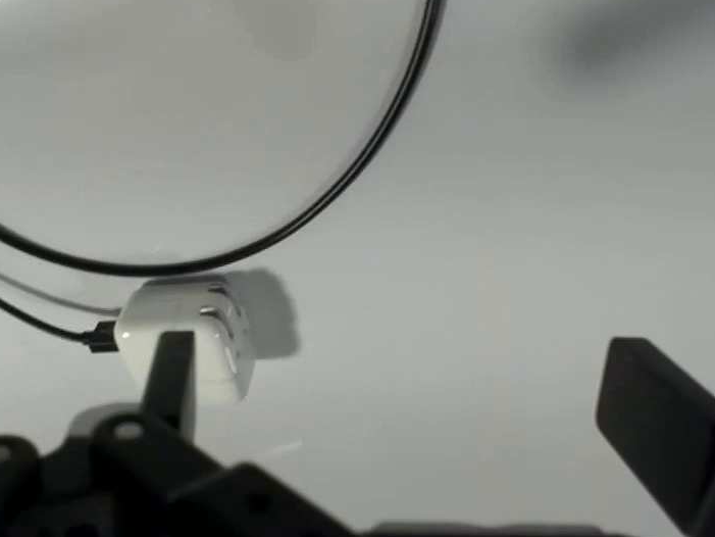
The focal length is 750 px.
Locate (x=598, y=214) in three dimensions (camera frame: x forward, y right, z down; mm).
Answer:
(250, 76, -17)

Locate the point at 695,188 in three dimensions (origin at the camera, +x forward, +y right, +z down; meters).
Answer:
(0.240, 0.101, -0.024)

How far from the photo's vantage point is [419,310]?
287mm

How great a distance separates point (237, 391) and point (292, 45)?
13.7 cm

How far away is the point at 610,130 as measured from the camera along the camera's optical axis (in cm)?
23.1

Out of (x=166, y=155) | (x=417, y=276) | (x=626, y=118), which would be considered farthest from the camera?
(x=417, y=276)

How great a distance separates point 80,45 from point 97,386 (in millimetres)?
170

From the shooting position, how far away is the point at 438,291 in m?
0.280

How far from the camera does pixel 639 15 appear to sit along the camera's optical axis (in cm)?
20.9

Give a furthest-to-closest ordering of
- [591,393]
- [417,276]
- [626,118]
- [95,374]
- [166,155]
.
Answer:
[95,374], [591,393], [417,276], [166,155], [626,118]

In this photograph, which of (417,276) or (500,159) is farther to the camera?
(417,276)

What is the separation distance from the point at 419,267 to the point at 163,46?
0.382 feet

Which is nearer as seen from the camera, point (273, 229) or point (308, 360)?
point (273, 229)

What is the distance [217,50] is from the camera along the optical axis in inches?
8.97

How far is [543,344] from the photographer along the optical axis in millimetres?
291

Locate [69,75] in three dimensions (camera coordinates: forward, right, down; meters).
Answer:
(0.239, -0.095, -0.064)

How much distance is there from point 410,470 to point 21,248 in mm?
198

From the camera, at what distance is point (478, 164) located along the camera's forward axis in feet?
0.798

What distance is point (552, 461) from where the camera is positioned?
13.15 inches

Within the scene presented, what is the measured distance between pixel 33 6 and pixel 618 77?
176 mm

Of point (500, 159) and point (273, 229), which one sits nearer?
point (500, 159)

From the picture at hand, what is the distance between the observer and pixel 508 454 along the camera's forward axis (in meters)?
0.335

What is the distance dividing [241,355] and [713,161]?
6.76 inches
